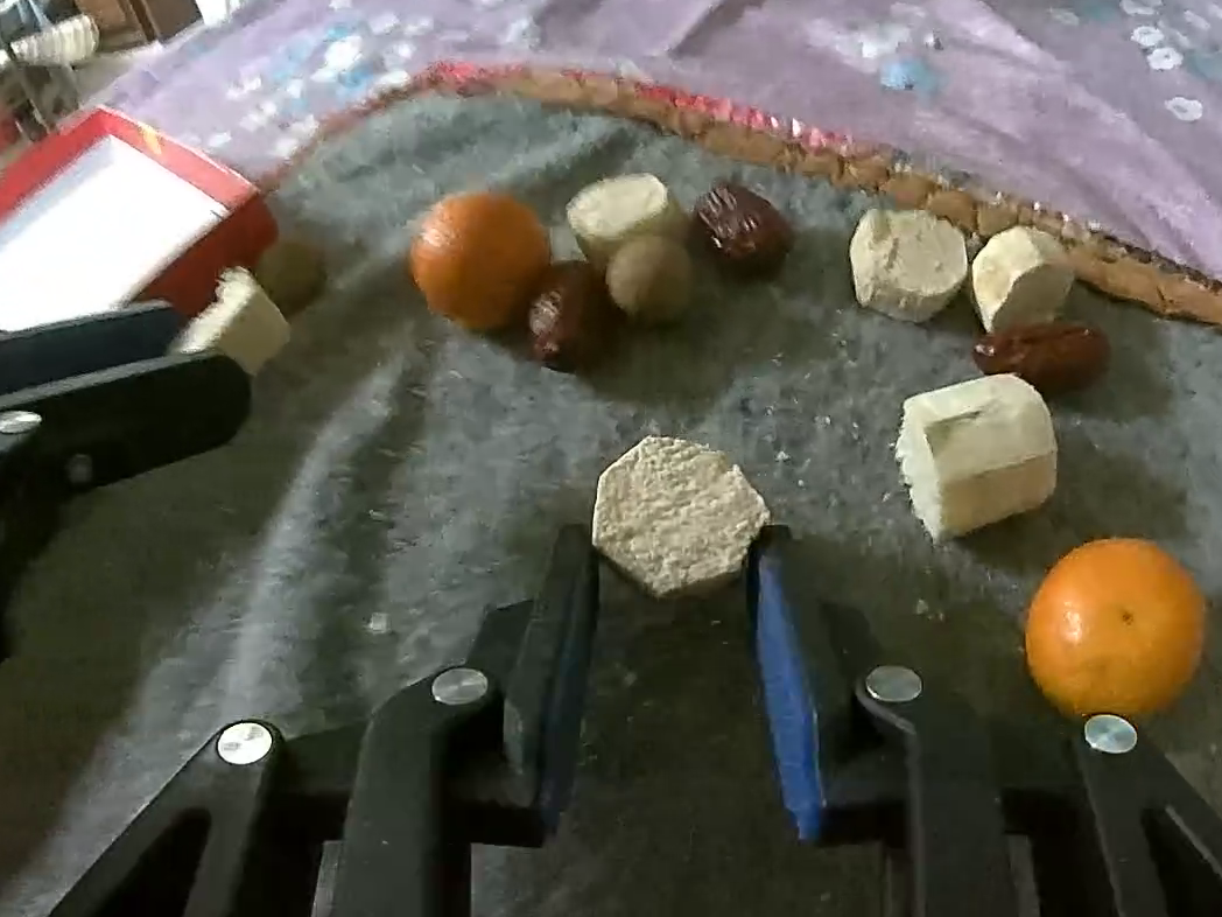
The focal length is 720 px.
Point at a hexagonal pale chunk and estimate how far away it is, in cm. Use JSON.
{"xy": [680, 519], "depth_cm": 11.7}
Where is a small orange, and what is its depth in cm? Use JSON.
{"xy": [1115, 627], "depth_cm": 9.3}
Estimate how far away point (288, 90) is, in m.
0.307
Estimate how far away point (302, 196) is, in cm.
23.0
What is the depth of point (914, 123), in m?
0.209
